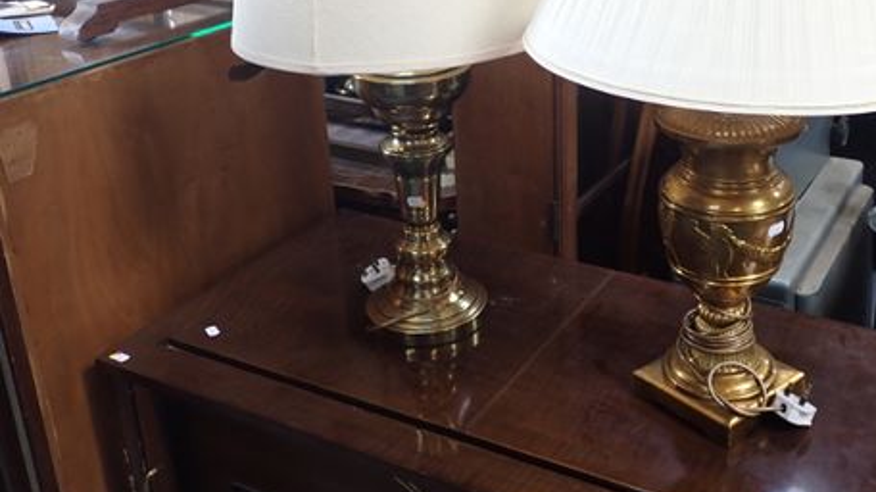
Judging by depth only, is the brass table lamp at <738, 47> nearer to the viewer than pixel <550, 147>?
Yes
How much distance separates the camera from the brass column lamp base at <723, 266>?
About 1.7 m
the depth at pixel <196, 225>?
About 2.1 m
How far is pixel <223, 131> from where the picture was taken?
About 2.1 m
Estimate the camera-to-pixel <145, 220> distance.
About 2.0 m
